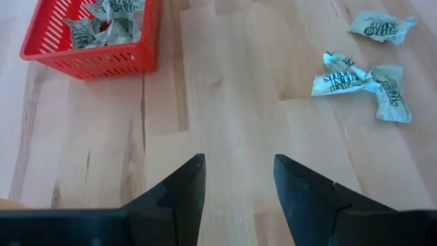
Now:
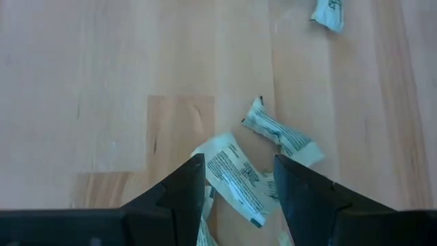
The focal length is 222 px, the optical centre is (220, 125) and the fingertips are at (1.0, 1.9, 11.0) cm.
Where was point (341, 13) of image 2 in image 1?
[405, 107]
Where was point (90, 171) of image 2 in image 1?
out of view
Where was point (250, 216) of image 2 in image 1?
out of view
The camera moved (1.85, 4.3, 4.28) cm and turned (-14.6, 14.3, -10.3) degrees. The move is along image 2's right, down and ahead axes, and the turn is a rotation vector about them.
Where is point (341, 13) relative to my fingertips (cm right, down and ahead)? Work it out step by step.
In image 1: (405, 107)
Lens distortion: small
Without the rotation = (405, 107) rotated by (14.6, -14.3, 10.3) degrees = (335, 81)
Disparity in y = 81 − 13 = 68 px
Pixels from centre = 81 − 125 = -44 px
Depth = (focal length × move down − pixels from centre × move ahead) ÷ disparity = (222 × 4.3 − (-44) × 4.28) ÷ 68 = (954.6 − (-188.32)) ÷ 68 = 1142.92 ÷ 68 = 16.8 cm
Right of the camera ≈ 9.3 cm
Down from the camera ≈ -8.6 cm
From the fingertips = (right, down, depth) − fingertips = (9.3, -8.6, 16.8) − (1.0, 1.9, 11.0) = (8.3, -10.5, 5.8) cm
Between the fingers? no
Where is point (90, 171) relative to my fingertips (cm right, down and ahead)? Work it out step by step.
In image 1: out of view, so can't triangulate
Estimated depth ≈ 13.1 cm
Right of the camera = (x − centre x) × depth ÷ focal length = (90 − 220) × 13.1 ÷ 222 = -7.7 cm
Down from the camera = (y − centre y) × depth ÷ focal length = (171 − 125) × 13.1 ÷ 222 = 2.7 cm
From the fingertips = (right, down, depth) − fingertips = (-7.7, 2.7, 13.1) − (1.0, 1.9, 11.0) = (-8.7, 0.8, 2.1) cm
Between the fingers? no
